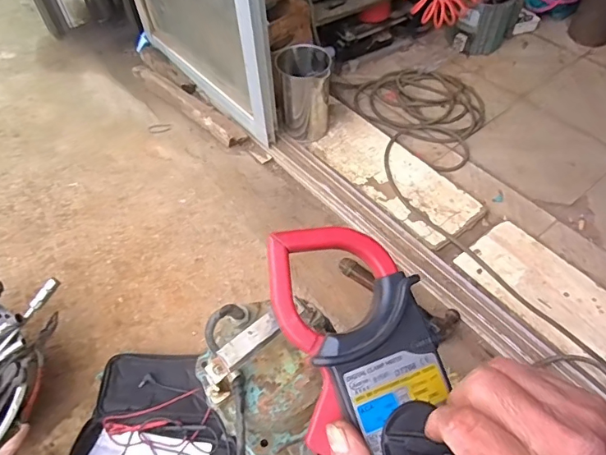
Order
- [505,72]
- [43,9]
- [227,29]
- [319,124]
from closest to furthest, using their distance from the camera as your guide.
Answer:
1. [227,29]
2. [319,124]
3. [43,9]
4. [505,72]

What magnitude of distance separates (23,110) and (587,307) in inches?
59.79

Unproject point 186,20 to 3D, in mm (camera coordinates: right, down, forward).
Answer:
(-336, -599, 1364)

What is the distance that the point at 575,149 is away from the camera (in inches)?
54.99

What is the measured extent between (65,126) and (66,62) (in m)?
0.310

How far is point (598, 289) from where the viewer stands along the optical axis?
1037 mm

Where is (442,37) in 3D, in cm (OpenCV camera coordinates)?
(51.8, -70.8, 175.7)

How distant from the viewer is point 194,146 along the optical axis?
49.27 inches

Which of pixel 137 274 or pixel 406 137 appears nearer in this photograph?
pixel 137 274

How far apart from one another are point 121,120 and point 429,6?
39.81 inches

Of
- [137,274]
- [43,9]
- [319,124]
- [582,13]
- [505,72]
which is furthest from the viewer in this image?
[582,13]

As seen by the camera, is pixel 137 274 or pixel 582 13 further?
pixel 582 13

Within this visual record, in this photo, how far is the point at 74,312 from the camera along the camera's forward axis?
930 millimetres

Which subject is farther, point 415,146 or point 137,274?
point 415,146

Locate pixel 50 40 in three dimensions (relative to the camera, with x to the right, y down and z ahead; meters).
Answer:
(-0.821, -0.607, 1.534)

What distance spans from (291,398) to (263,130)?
36.65 inches

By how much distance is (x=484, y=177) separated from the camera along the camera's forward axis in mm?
1284

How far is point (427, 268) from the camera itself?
1.054m

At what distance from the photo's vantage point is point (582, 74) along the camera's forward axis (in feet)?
5.510

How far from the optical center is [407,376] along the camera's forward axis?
28.5 cm

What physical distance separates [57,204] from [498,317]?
40.13 inches

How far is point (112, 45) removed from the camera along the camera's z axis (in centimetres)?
155.0

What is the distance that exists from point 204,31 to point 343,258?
767 mm
